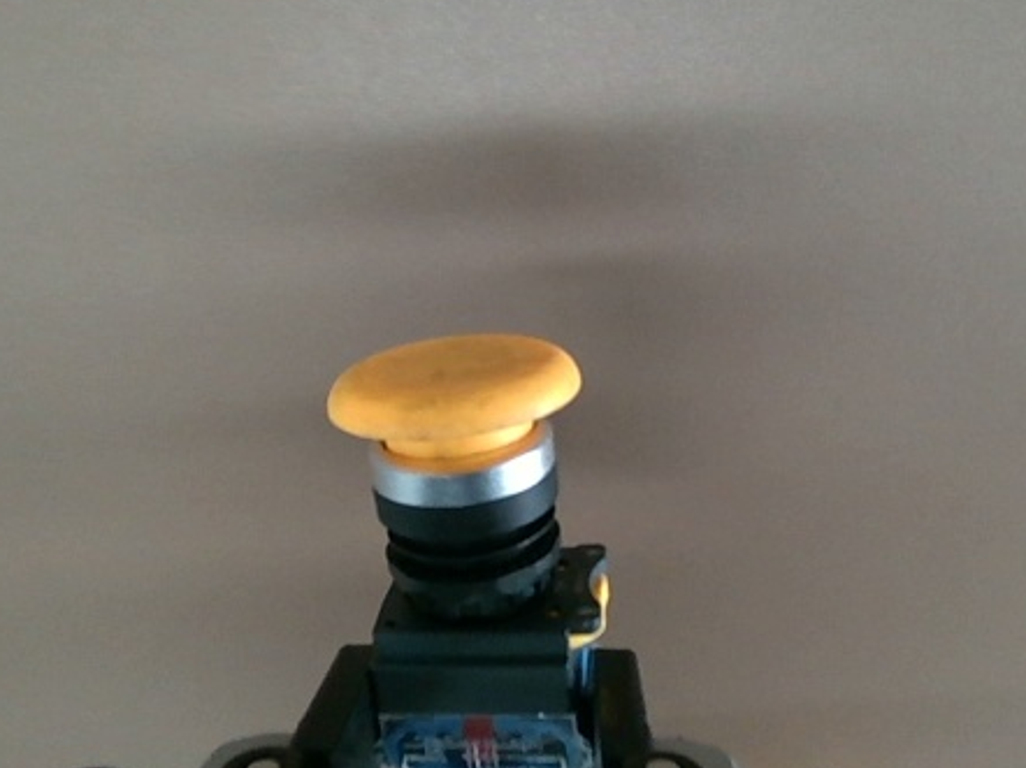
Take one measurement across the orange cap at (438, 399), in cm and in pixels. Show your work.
True size ≈ 4.0 cm
Edges: (327, 418), (582, 375)
Size in the image = √((582 - 327)² + (418 - 375)²) = 259 px
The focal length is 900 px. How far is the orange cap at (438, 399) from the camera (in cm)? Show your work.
Distance = focal length · true size / size in the image = 900 · 4.0 / 259 = 13.9 cm
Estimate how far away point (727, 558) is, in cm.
36.8
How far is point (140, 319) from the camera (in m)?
0.33
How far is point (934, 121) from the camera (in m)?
0.32
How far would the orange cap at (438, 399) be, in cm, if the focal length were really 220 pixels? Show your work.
Distance = focal length · true size / size in the image = 220 · 4.0 / 259 = 3.4 cm
